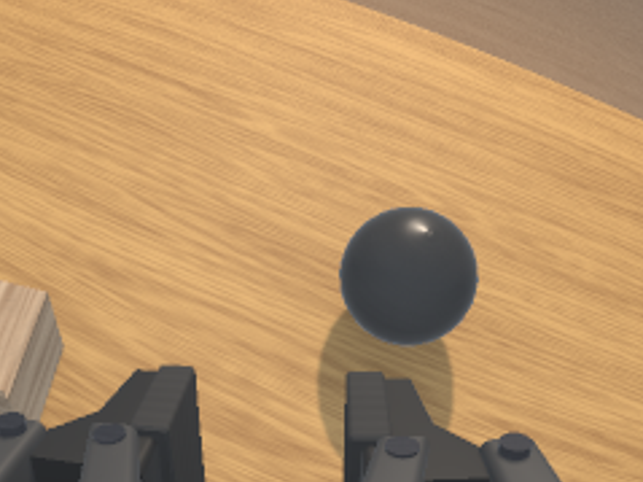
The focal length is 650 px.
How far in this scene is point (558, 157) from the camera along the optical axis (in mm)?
285

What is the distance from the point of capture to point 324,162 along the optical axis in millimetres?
255

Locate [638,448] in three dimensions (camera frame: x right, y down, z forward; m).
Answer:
(0.107, 0.072, 0.195)

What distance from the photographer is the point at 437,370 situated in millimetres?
204

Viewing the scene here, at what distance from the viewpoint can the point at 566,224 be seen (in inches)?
10.13

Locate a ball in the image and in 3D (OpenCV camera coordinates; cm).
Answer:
[407, 276], at (2.4, 1.0, 17.8)

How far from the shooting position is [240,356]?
0.195m

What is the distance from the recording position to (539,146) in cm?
28.7

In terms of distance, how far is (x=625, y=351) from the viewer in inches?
8.68

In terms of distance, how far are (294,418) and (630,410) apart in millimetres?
117

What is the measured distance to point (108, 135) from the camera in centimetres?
24.3

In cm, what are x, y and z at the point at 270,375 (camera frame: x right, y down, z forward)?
(-1.6, 4.1, 19.3)
